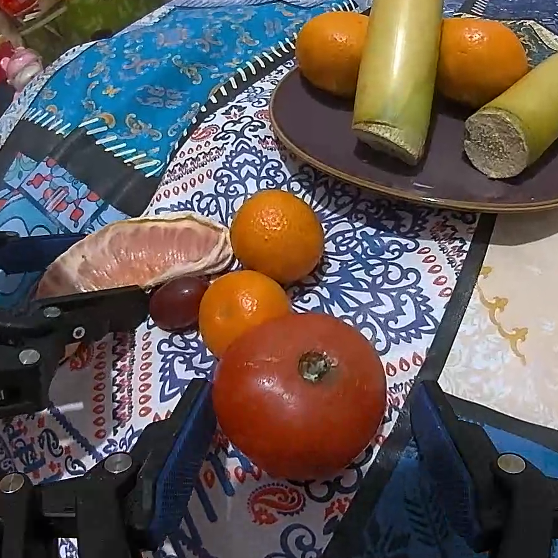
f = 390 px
Judging by the image, how wide do you think the red tomato near (300, 386) is? Measure in m. Tell me briefly.
Answer: About 0.044m across.
How far is the round brown plate from where the picture was taken? Measure in m. Tell me briefly.
Answer: Its depth is about 0.189m.
Which of these two is further from the camera: the dark grape, the red tomato near (300, 386)? Tell me briefly.
Answer: the dark grape
